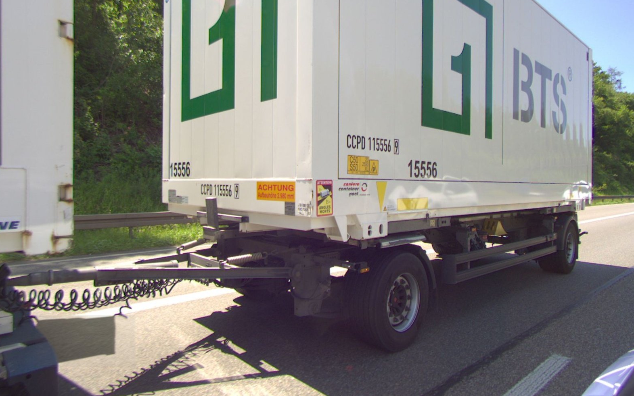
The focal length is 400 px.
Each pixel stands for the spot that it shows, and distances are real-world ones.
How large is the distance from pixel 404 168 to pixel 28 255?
292 inches

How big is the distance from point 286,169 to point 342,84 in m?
0.85

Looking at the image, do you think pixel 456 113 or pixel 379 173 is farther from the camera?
pixel 456 113

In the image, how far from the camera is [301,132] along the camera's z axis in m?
3.29

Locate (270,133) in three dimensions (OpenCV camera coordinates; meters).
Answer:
(-0.42, -0.57, 3.60)

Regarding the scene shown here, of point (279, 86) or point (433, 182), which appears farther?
point (433, 182)

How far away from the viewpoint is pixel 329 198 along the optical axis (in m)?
3.07

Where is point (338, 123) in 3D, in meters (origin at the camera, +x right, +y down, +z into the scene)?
(0.16, -0.54, 3.01)

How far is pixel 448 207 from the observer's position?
4249 millimetres

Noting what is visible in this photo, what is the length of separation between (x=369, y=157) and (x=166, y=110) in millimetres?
1723

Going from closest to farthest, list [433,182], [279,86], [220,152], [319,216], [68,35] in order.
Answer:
[68,35], [319,216], [279,86], [433,182], [220,152]

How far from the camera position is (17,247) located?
728cm

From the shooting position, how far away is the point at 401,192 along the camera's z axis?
3.58 meters

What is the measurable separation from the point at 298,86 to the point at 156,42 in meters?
1.49

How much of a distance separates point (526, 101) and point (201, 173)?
4.37 meters

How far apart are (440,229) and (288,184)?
7.91ft

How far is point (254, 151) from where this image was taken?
12.4 ft

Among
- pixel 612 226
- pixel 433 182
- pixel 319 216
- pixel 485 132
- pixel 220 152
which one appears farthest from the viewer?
pixel 612 226

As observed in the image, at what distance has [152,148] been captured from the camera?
1.98 m

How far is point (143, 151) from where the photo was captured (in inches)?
83.9

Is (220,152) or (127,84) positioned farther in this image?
(220,152)

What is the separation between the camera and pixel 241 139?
3.96m

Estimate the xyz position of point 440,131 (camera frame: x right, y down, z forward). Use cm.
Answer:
(120, -63, 399)
